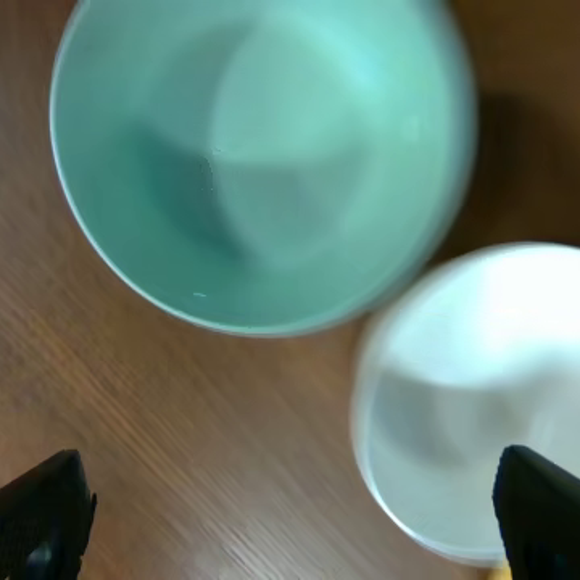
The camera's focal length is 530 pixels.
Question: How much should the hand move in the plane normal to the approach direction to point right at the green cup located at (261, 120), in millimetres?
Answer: 13 millimetres left; 43 millimetres up

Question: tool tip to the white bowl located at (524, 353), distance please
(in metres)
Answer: 0.160 metres

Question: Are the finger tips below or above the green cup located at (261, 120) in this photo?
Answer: below

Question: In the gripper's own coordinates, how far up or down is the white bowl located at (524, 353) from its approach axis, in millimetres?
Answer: 49 millimetres down

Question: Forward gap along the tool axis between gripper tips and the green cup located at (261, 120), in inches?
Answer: 5.3 inches

